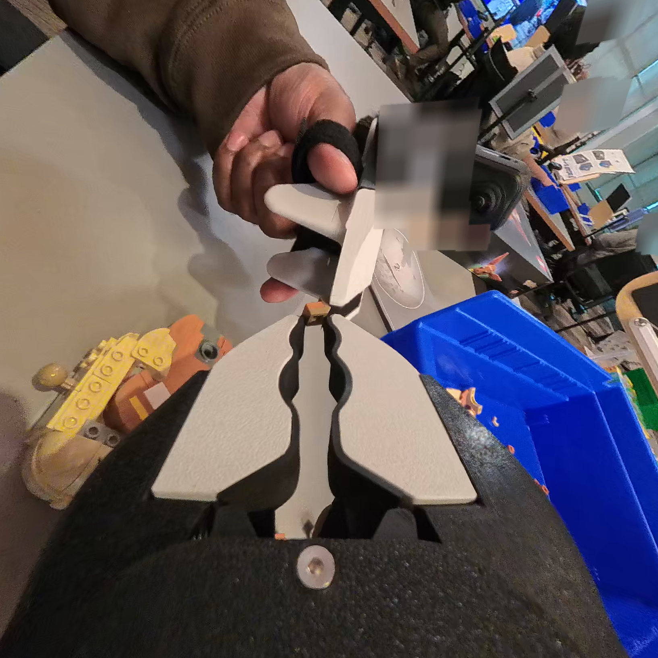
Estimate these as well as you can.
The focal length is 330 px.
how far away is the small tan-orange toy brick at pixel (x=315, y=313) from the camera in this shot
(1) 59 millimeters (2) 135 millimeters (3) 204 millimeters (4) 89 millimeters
2
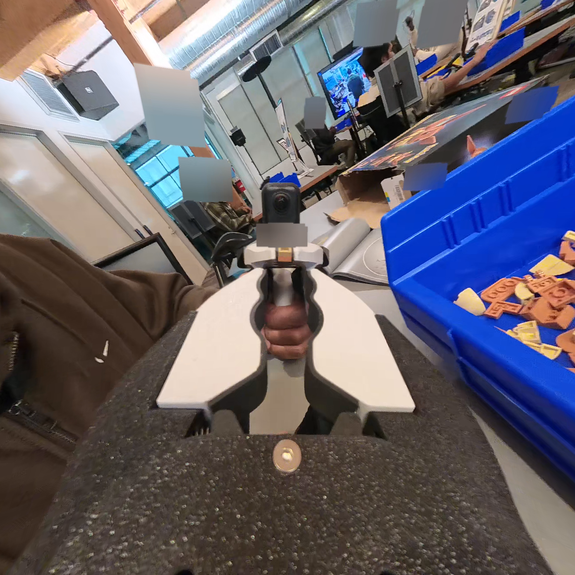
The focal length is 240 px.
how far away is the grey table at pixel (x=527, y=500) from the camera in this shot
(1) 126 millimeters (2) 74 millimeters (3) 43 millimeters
1
